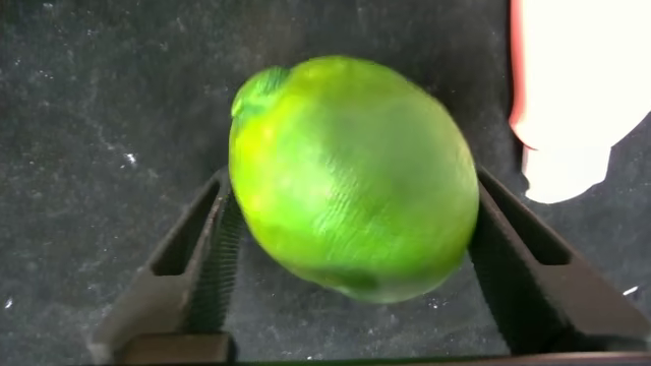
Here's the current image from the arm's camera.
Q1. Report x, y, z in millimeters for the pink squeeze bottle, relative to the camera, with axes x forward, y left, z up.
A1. (104, -84, 46)

